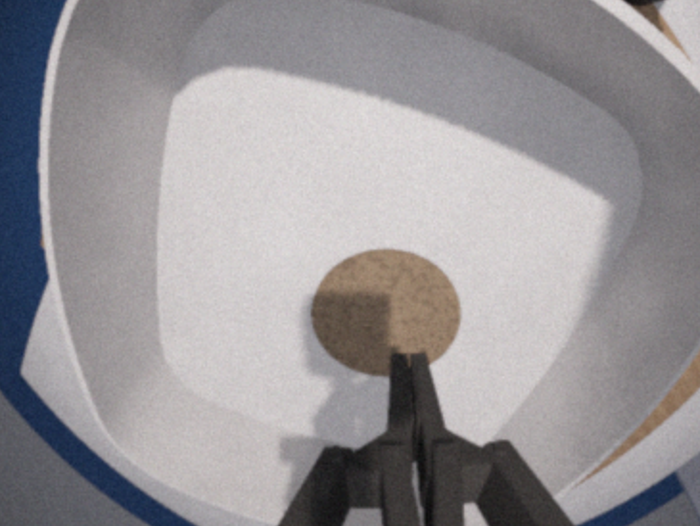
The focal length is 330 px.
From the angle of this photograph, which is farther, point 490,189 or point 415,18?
point 490,189

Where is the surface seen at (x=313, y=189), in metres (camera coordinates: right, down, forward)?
(-0.019, -0.038, 0.168)

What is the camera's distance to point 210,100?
153mm

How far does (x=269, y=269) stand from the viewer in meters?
0.190

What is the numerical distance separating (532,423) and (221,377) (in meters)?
0.236

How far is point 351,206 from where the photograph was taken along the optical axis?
16.9 cm

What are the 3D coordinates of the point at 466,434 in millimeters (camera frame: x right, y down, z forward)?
(95, 142, 235)

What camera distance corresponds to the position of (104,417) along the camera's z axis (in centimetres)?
15.7

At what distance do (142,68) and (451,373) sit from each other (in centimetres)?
25.4

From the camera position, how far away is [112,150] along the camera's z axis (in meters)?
0.122

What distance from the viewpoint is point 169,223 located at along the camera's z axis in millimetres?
185

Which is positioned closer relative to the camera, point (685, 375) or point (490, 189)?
point (490, 189)

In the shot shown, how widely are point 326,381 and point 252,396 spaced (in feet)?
0.221

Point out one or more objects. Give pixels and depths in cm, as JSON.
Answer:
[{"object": "bin", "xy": [350, 141], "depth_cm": 15.6}, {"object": "coaster", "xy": [384, 310], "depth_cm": 18.8}]

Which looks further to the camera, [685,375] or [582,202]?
[685,375]

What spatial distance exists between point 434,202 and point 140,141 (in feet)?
0.518

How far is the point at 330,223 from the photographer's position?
0.175 meters

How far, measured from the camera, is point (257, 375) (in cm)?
22.8
